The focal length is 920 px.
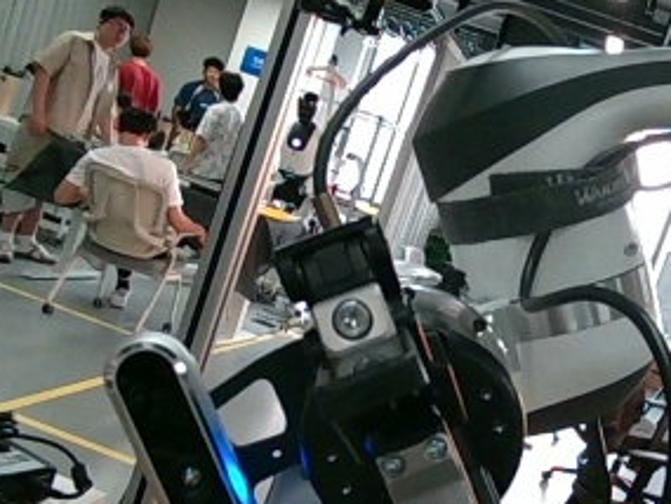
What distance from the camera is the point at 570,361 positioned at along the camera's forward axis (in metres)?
0.36

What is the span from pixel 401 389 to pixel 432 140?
14.3 cm

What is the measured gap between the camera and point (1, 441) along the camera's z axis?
1228 mm

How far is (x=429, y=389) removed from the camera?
274 mm

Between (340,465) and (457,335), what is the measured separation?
5.8cm

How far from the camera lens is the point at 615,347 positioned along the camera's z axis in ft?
1.19

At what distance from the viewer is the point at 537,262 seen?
0.37m

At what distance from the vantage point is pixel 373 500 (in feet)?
0.91

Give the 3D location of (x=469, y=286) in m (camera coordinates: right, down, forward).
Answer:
(0.056, 0.014, 0.379)

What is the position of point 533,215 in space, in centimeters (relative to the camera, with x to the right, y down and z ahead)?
(8.0, -1.5, 36.3)

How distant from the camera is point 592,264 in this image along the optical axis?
364mm

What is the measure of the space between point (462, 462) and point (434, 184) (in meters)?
0.14

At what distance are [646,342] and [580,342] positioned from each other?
0.03 m

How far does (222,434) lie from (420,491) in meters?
0.06

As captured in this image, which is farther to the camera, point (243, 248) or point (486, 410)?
point (243, 248)

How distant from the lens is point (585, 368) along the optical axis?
0.36 m

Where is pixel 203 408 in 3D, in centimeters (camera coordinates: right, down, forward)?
(-3.3, 4.1, 24.3)

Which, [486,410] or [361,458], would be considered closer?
[361,458]

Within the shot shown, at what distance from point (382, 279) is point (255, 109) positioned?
91.2 centimetres

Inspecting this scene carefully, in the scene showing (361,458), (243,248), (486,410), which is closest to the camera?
(361,458)

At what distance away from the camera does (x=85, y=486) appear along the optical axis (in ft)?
3.95

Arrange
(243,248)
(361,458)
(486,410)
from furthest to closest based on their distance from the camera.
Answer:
(243,248), (486,410), (361,458)
